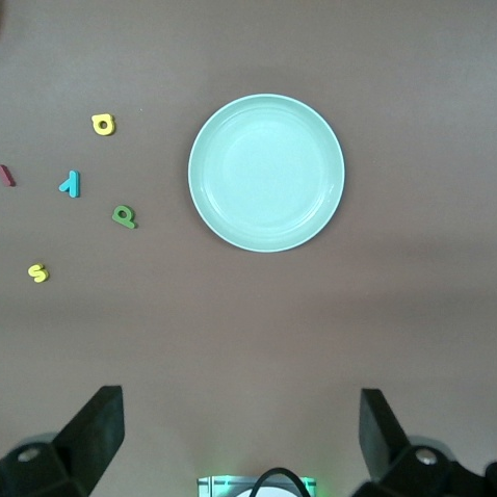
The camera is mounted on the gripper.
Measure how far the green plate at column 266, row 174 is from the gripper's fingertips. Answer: ~15.8 inches.
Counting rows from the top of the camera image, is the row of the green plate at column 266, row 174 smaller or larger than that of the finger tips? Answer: Smaller.
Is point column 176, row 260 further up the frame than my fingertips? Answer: Yes.
